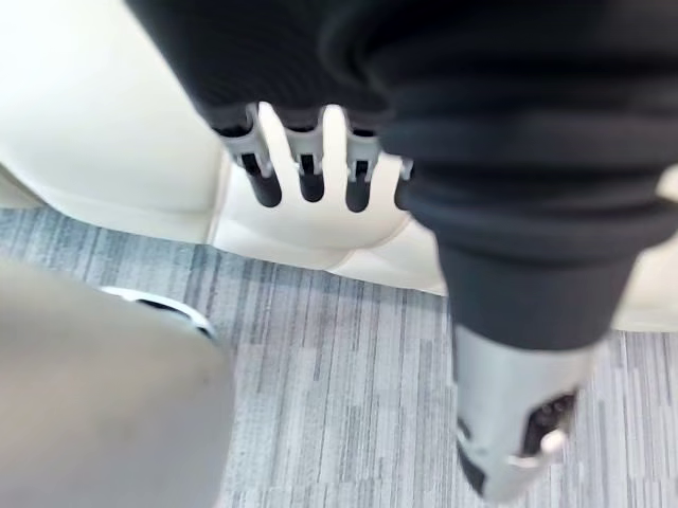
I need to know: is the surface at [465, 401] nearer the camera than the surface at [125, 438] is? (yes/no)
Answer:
yes
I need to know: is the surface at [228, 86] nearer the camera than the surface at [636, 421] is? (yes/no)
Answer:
yes
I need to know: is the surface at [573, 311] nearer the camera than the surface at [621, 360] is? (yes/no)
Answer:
yes
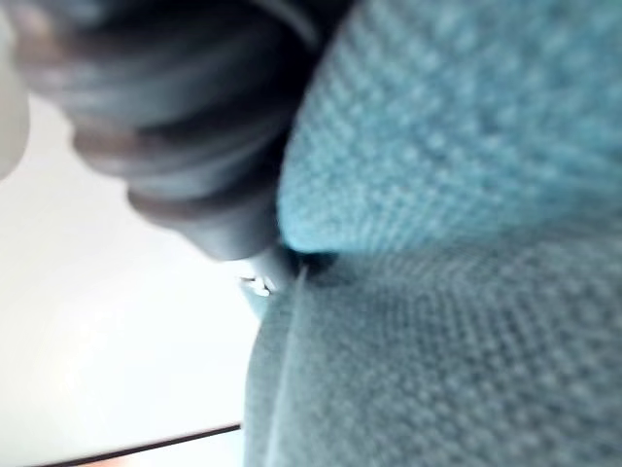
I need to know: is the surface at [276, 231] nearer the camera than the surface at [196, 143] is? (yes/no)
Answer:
no
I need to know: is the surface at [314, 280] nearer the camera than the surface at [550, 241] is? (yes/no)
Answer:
no
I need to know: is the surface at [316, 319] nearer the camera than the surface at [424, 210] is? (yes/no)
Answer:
no
